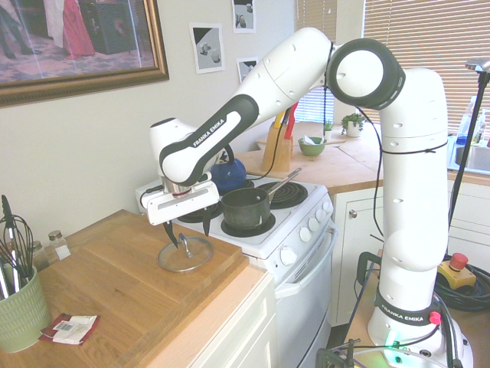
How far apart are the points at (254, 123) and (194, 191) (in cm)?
30.3
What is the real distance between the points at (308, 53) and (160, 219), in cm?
53.4
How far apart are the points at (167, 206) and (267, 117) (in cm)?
36.4
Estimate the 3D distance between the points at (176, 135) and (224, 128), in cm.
18.3
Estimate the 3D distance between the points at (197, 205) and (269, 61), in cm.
42.8
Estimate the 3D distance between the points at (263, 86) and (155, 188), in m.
0.389
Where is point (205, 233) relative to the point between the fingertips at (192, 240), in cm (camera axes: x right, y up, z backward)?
3.7, 2.0, -0.1
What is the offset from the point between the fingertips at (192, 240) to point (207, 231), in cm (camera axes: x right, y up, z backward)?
4.2, 2.6, -0.2
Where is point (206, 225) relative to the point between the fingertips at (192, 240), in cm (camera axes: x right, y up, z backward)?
4.0, 4.3, 0.5
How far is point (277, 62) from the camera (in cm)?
56.8
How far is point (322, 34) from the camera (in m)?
0.551
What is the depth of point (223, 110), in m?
0.594
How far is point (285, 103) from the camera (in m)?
0.610
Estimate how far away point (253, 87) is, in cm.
59.1
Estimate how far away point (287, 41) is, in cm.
56.7
